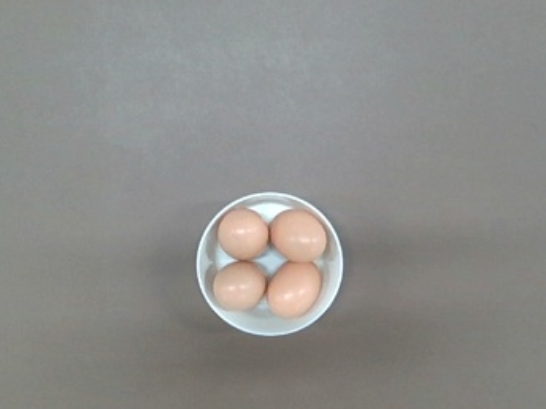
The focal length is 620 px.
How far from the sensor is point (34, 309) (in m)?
0.548

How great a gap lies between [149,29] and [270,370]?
320 mm

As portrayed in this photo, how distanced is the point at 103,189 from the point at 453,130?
0.310 meters

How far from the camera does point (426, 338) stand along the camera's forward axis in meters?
0.559

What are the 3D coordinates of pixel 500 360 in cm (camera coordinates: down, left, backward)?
(14.4, -20.9, -56.2)

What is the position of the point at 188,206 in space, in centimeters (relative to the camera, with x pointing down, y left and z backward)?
(0.2, 7.5, -54.2)

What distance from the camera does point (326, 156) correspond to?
54.1 cm

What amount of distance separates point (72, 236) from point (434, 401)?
0.363 m

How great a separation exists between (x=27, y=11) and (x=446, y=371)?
0.489 meters

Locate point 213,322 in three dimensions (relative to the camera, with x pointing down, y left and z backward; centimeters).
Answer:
(10.7, 5.4, -55.3)

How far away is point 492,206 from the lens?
0.549 m

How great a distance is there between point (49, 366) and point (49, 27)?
0.993ft

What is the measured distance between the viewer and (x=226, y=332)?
55.4 cm

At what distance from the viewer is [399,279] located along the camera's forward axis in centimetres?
55.3

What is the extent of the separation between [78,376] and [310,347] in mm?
215

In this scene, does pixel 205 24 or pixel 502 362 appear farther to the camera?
pixel 502 362

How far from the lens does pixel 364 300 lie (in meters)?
0.554

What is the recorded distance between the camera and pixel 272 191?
1.781 ft

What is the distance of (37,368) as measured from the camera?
55.3 centimetres
